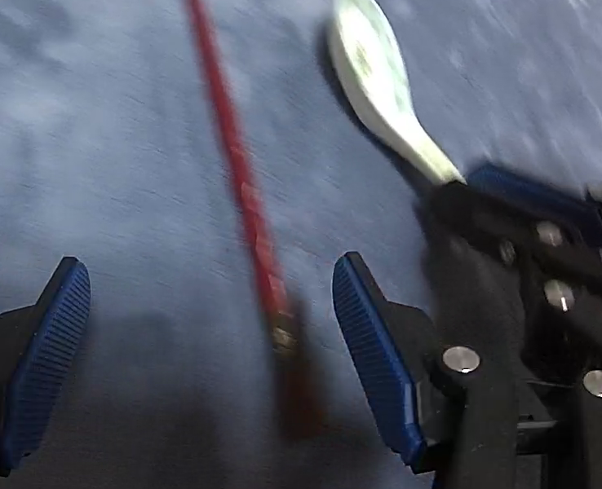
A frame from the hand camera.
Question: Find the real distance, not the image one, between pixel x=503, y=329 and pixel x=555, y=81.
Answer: 12.8 centimetres

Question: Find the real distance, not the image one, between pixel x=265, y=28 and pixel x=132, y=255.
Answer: 10.4 centimetres

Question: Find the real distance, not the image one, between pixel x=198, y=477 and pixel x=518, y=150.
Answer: 17.5 centimetres

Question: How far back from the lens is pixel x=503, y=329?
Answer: 17.9 centimetres

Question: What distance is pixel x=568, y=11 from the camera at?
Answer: 24.1 centimetres

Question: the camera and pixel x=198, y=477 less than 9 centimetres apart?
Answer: No

